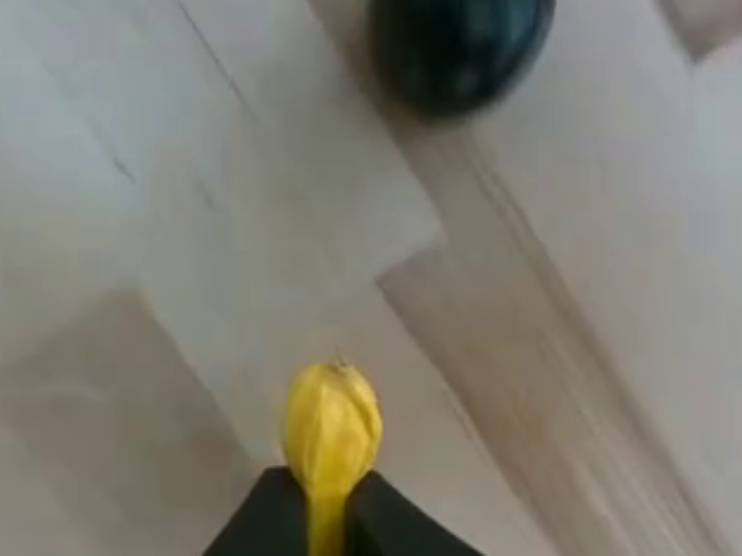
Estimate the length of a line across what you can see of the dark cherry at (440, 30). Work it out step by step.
True size ~ 2.2 cm
Endpoints: (369, 30), (545, 30)
Size in pixels = 545 - 369 = 176 px
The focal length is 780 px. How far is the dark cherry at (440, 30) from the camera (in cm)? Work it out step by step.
Depth = focal length * true size / size in pixels = 780 * 2.2 / 176 = 9.8 cm
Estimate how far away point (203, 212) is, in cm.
11.5
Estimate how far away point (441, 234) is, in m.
0.118
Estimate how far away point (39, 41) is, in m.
0.109
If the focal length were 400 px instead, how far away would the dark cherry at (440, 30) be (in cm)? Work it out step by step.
Depth = focal length * true size / size in pixels = 400 * 2.2 / 176 = 5.0 cm
